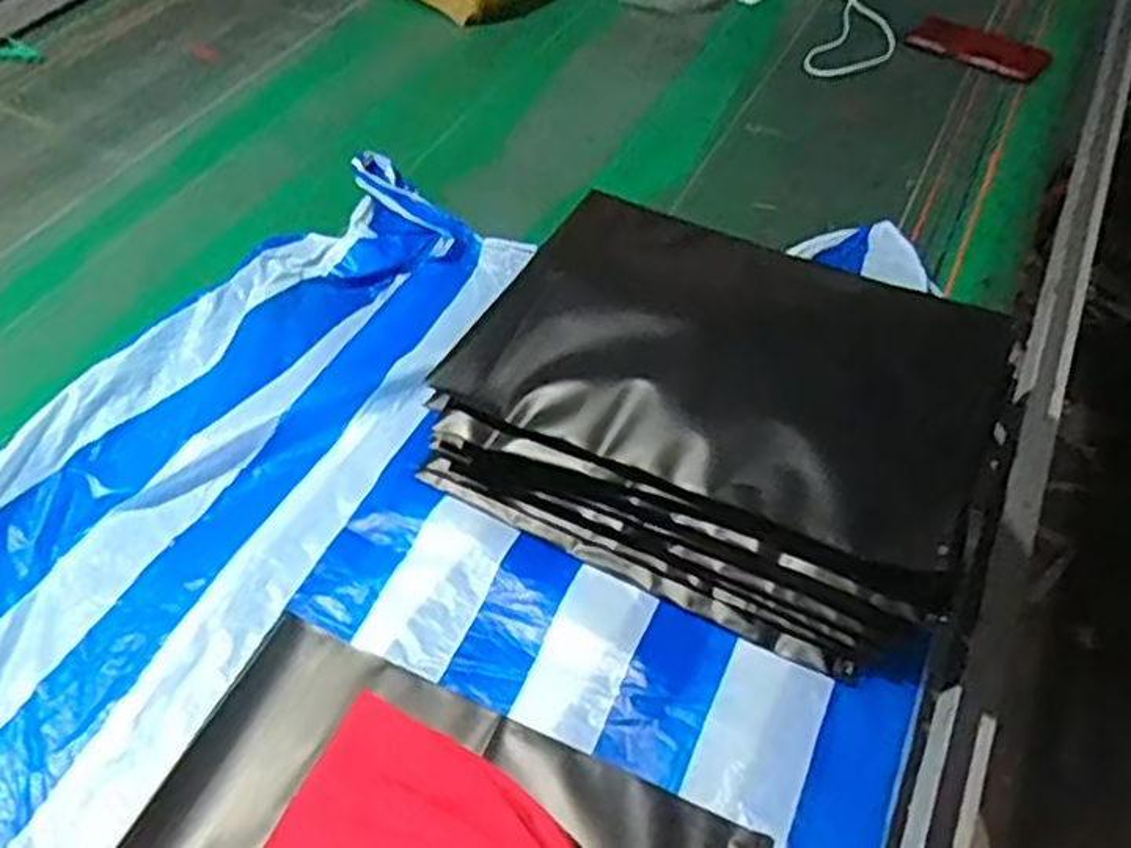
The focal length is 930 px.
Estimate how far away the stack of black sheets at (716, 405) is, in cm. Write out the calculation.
Edges: (428, 375), (965, 535)
Physical span ≈ 41.0 cm
Span in the image = √((965 − 428)² + (535 − 375)²) = 560 px
Depth = focal length × physical span / span in the image = 930 × 41.0 / 560 = 68.1 cm
